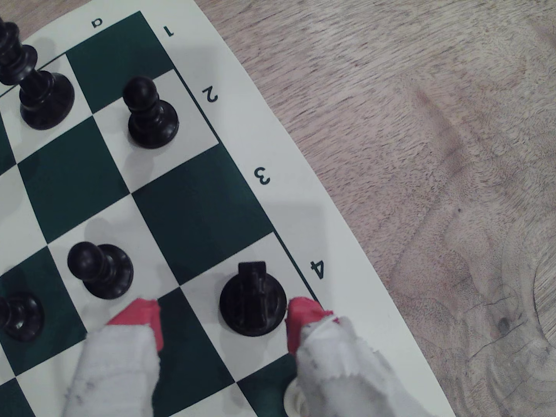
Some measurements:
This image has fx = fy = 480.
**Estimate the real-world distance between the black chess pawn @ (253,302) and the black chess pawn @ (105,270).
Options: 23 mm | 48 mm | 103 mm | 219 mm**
48 mm

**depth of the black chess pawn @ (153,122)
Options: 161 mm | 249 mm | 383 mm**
161 mm

